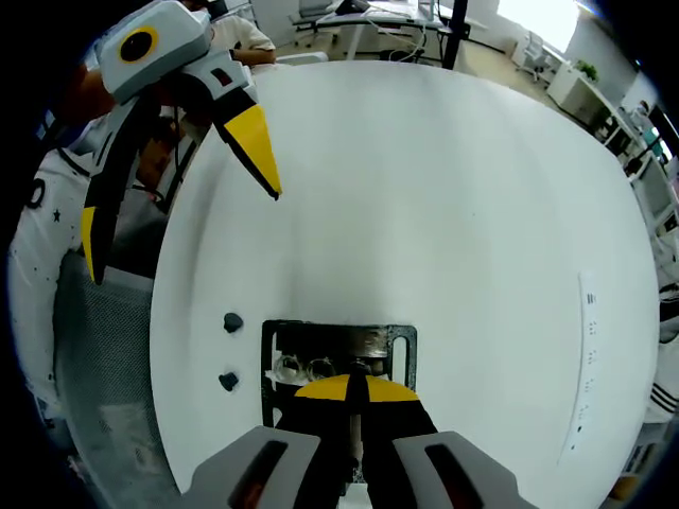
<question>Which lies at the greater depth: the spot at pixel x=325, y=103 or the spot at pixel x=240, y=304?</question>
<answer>The spot at pixel x=325, y=103</answer>
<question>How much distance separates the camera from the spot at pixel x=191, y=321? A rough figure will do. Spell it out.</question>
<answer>Eight inches</answer>
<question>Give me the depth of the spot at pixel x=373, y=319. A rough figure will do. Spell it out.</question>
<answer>Eight inches</answer>
